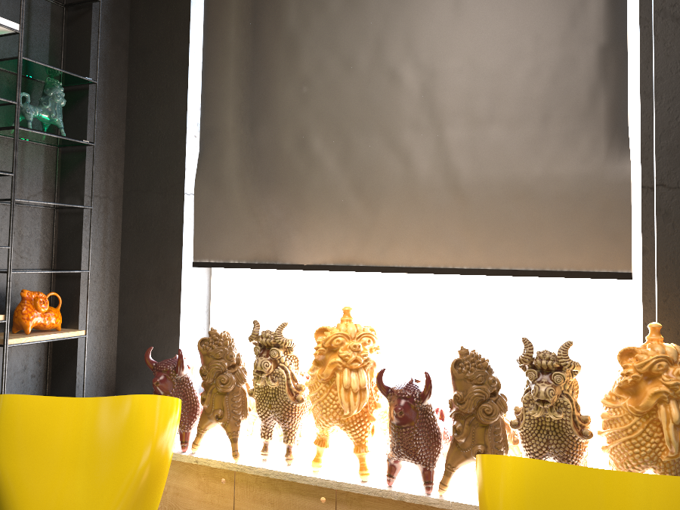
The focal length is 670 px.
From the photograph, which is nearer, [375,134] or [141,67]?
[375,134]

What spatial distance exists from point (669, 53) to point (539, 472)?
1719 mm

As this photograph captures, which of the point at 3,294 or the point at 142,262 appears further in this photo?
the point at 142,262

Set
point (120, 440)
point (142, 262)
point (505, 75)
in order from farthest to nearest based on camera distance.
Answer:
point (142, 262), point (505, 75), point (120, 440)

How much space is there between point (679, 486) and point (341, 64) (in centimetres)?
238

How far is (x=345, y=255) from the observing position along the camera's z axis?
3.27m

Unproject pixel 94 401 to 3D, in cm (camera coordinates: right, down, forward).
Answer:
(-84, 50, 231)

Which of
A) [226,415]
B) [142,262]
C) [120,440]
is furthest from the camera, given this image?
[142,262]

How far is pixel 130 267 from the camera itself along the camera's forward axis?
380 cm

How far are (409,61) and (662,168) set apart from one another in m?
1.24

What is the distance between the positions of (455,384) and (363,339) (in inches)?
14.8

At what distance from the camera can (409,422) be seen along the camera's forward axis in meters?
2.41

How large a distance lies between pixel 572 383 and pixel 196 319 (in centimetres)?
219

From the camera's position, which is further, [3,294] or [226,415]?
[3,294]

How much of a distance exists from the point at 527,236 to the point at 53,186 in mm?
2486

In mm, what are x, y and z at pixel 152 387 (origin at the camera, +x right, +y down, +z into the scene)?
(-1038, 733, 3725)

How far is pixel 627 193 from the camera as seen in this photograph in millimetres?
2752

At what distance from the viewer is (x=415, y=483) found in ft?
8.38

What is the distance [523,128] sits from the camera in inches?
115

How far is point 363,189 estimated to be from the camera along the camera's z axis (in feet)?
10.6

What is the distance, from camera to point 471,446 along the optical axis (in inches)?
93.0

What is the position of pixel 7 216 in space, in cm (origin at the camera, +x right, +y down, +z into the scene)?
(-168, -19, 334)

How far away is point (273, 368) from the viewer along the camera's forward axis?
105 inches
